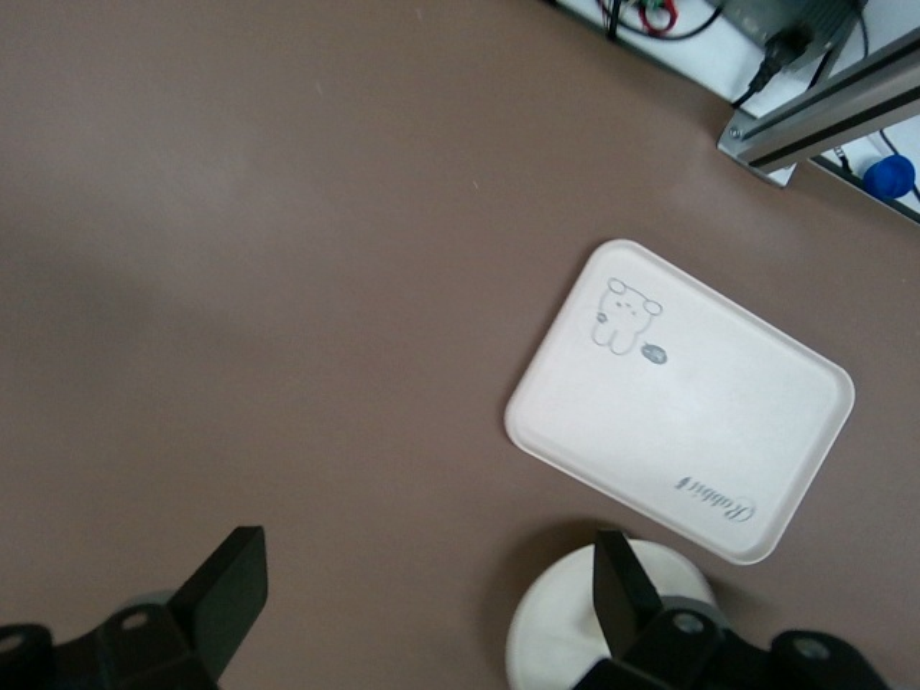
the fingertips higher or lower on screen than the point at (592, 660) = Higher.
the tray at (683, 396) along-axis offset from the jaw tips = 37.3 cm.
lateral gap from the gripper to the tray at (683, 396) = 22.1 cm to the right.
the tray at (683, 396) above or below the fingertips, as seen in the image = Above.
